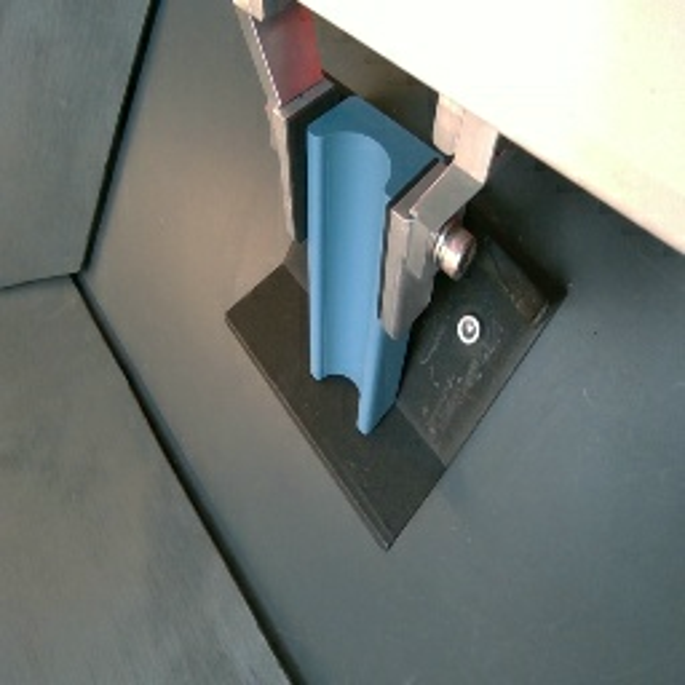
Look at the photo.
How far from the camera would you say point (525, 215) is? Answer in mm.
174 mm
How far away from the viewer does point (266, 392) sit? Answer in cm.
25.8 cm
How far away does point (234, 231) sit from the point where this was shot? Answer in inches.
10.3 in
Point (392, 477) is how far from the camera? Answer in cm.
19.0 cm
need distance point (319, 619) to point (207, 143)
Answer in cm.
23.4 cm
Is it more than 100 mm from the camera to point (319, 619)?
yes
